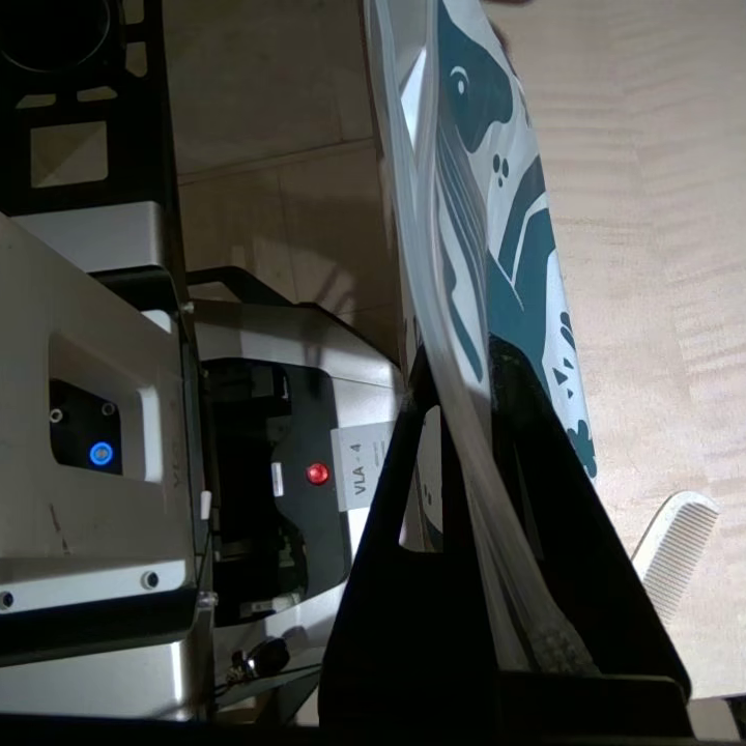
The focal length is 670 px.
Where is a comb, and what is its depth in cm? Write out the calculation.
Position in the image: (673, 542)
Edge pixels: (642, 538), (695, 565)
Size in pixels = √((695 - 642)² + (565 - 538)²) = 59 px
Physical size ≈ 2.6 cm
Distance = focal length · physical size / size in pixels = 670 · 2.6 / 59 = 29.5 cm
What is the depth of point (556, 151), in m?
0.34
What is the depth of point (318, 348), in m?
0.85
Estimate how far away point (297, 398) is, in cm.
84.4
